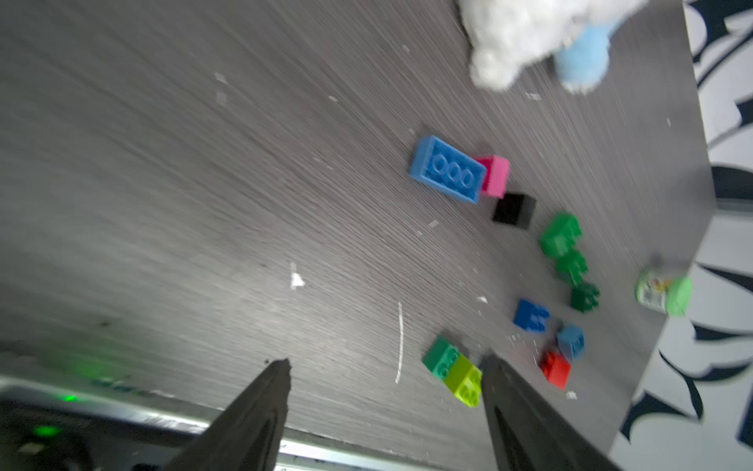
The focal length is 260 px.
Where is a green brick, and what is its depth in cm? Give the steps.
Pixel: (440, 358)
Edge pixels: (431, 372), (450, 344)
Span in pixels = √((450 - 431)² + (372 - 344)²) = 34 px
Physical span ≈ 3.1 cm
Distance = focal length × physical span / span in pixels = 260 × 3.1 / 34 = 23.7 cm
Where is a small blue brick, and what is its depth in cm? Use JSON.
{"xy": [443, 167], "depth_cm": 21.4}
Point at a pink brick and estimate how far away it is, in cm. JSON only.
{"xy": [498, 165], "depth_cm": 22.9}
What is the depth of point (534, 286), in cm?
33.6
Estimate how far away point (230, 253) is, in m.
0.17
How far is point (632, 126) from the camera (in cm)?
38.4
